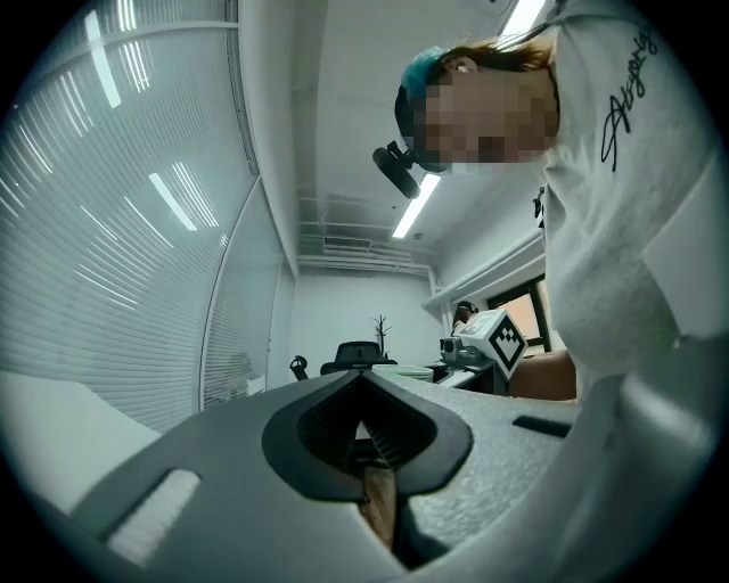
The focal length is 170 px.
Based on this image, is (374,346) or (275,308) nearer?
(374,346)

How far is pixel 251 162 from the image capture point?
1.01 m

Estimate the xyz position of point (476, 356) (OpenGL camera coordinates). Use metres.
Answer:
(0.125, -0.081, -0.162)

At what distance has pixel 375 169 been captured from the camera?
228.8cm

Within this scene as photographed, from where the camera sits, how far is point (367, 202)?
2.90 m

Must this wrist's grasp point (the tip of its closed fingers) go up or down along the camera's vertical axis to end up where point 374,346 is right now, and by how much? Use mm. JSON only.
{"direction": "down", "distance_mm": 398}

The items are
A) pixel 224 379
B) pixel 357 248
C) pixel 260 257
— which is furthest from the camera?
pixel 357 248

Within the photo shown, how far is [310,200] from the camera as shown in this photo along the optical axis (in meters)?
2.81

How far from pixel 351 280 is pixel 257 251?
2.49m

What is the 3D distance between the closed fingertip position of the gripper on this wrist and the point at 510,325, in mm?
171

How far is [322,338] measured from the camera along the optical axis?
3132 millimetres

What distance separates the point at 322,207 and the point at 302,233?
0.86m

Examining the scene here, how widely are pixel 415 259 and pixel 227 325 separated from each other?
3.93 meters

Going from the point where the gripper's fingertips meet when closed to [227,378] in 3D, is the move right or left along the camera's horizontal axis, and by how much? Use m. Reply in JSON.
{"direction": "left", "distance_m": 0.904}

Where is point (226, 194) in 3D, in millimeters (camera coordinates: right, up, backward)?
(-839, 553, -801)

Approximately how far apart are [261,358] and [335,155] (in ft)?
8.84

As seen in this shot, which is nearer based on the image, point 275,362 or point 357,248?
point 275,362

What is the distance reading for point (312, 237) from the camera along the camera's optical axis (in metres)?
3.55

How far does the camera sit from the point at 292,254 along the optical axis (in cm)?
280.0

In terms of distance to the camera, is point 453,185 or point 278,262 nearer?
point 278,262

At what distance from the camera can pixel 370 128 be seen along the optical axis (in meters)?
1.71

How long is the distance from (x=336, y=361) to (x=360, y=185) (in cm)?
260.3

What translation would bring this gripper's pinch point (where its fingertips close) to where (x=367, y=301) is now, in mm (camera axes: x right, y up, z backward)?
(62, -302, -3556)

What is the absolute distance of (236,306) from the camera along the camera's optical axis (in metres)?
1.06

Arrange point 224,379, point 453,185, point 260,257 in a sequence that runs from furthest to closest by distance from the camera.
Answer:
point 453,185 → point 260,257 → point 224,379

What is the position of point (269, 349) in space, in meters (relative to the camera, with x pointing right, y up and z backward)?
(-1.095, -0.746, -1.765)

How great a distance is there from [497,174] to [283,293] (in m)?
3.90
